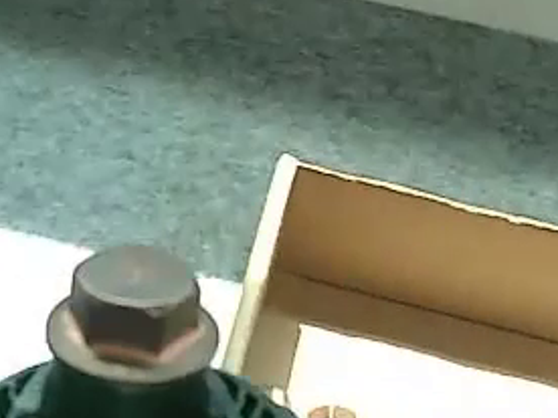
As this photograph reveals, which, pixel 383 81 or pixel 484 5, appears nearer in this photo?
pixel 383 81

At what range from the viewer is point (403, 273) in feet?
0.993

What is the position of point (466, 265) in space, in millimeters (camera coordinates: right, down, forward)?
(59, 18, 296)

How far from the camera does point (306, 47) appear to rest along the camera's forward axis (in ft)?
1.369

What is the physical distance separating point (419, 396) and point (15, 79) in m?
0.198

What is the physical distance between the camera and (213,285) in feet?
0.992

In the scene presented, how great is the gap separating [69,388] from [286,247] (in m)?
0.196

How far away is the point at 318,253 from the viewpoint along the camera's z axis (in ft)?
0.992

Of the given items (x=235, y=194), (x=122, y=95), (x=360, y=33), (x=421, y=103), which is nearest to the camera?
(x=235, y=194)

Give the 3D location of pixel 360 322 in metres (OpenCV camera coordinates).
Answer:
(0.026, 0.037, 0.302)

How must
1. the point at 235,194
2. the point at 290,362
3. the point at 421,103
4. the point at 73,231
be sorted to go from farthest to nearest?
the point at 421,103 → the point at 235,194 → the point at 73,231 → the point at 290,362

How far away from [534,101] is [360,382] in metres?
0.192

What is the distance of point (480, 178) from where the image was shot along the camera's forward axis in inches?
14.74

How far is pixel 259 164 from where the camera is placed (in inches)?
13.87

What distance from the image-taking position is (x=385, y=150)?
37.4 cm

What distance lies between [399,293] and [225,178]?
0.079 meters

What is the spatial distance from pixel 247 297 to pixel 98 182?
4.49 inches

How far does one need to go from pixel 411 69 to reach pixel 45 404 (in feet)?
1.087

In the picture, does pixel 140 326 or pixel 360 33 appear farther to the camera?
pixel 360 33

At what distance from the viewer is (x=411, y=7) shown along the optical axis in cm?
45.7

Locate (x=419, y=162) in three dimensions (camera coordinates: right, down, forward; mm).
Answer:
(56, -19, 373)

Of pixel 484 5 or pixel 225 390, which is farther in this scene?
pixel 484 5

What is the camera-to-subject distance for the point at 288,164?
0.274 m
